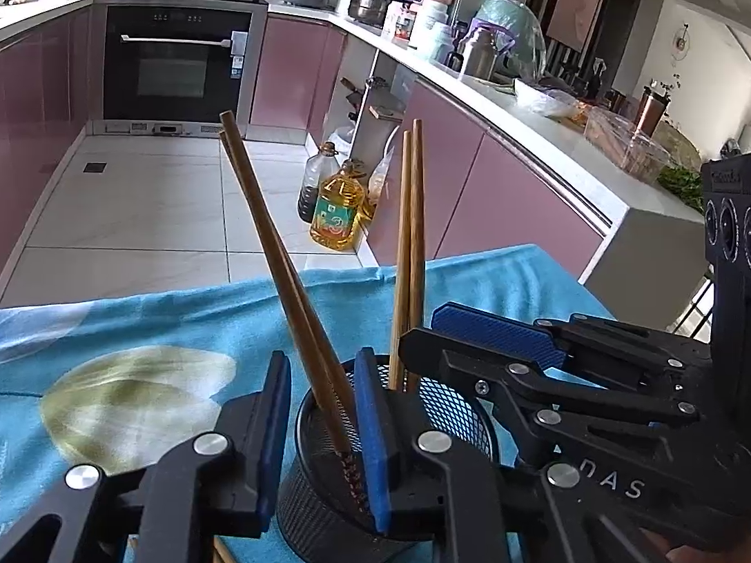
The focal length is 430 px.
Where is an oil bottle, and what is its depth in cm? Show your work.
Location: (341, 193)
Opposite edges: (328, 247), (350, 160)
Size in the image = √((350 − 328)² + (247 − 160)²) = 90 px
True size ≈ 35.9 cm
Distance from the camera = focal length × true size ÷ size in the image = 430 × 35.9 ÷ 90 = 171.5 cm
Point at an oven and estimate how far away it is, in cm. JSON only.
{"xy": [179, 59], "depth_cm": 198.5}
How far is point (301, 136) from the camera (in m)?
2.434
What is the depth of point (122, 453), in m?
0.213
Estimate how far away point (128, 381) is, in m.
0.253
